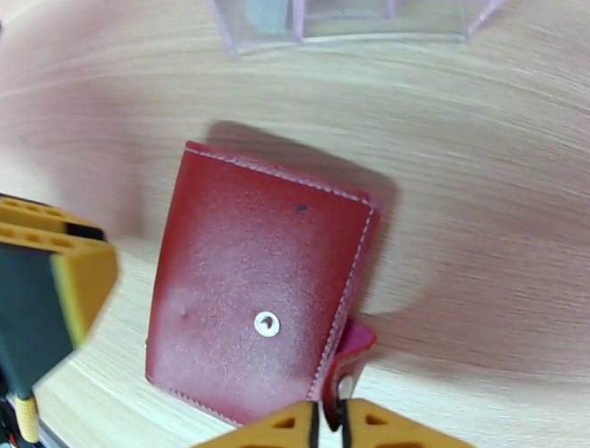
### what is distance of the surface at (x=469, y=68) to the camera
0.109 m

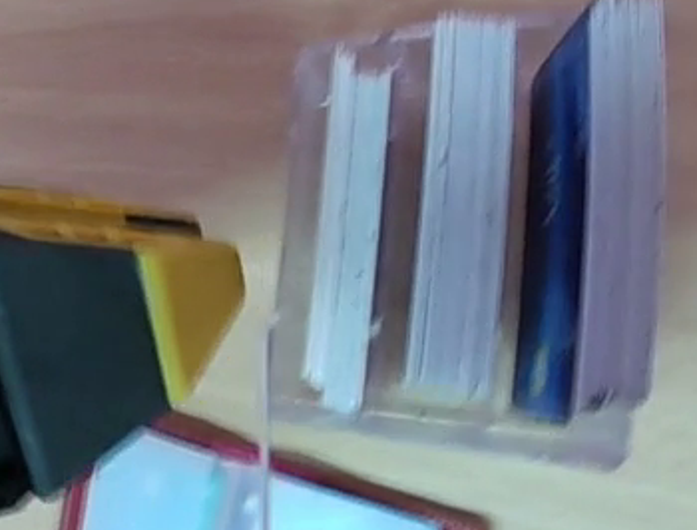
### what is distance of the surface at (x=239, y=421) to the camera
0.277 m

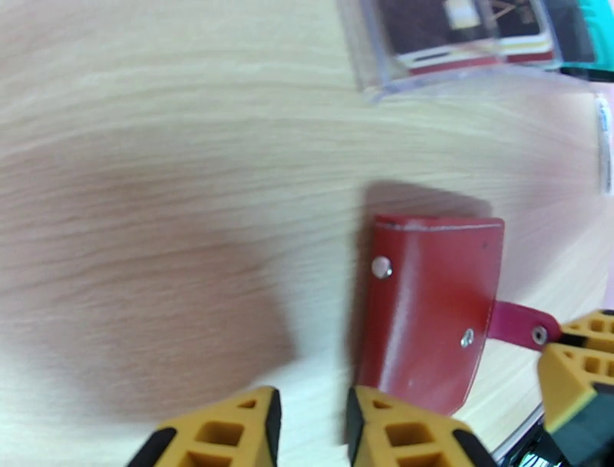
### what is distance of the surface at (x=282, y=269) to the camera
0.097 m

